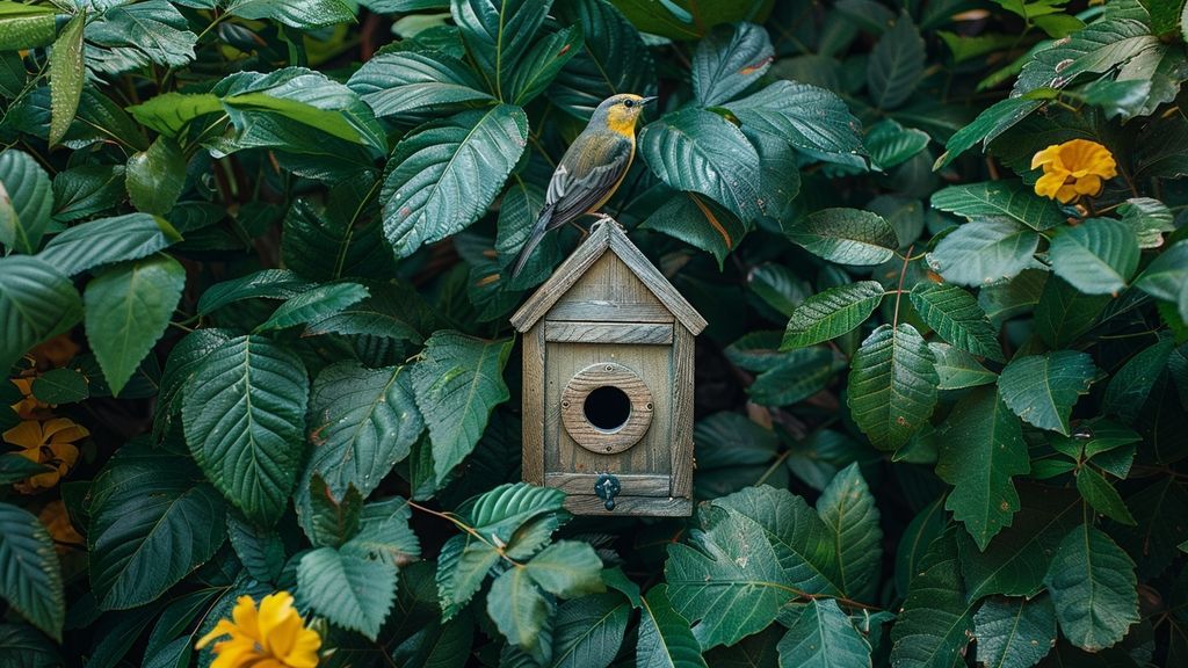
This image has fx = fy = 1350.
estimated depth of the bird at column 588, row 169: 0.969 meters
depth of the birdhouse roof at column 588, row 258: 0.931 meters
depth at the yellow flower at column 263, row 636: 0.833 meters
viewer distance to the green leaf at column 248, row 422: 0.931 meters
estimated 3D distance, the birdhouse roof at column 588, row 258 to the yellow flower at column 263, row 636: 0.327 meters
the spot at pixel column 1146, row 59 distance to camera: 0.952 meters
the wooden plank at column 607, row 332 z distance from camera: 0.944 meters
